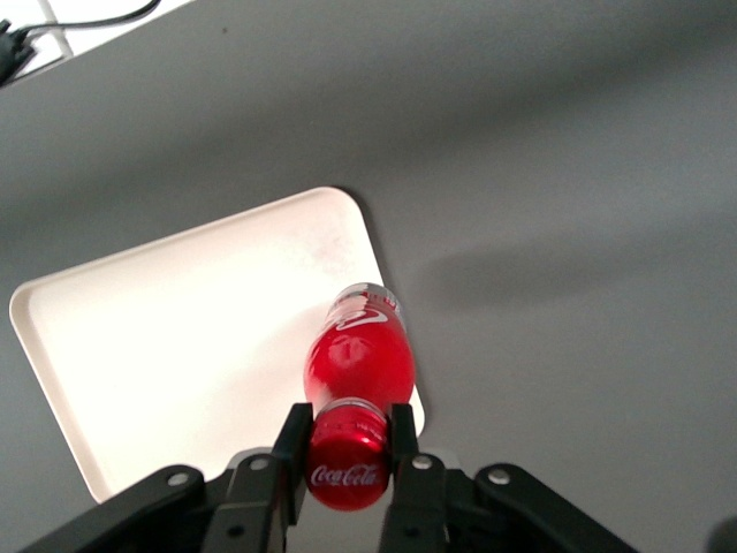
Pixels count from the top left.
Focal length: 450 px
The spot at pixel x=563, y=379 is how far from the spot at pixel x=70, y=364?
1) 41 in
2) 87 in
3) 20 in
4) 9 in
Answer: 3
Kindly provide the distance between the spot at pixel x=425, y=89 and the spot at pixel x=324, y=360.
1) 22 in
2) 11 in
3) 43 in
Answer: 2
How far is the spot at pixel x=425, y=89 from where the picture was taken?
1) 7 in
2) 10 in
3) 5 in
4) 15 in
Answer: 4
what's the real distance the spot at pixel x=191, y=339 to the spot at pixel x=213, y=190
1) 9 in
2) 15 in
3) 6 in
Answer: 3
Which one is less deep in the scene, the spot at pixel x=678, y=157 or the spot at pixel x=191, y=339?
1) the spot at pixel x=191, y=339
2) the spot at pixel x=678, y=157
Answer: 2
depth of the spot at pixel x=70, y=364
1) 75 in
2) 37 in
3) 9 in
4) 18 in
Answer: 4
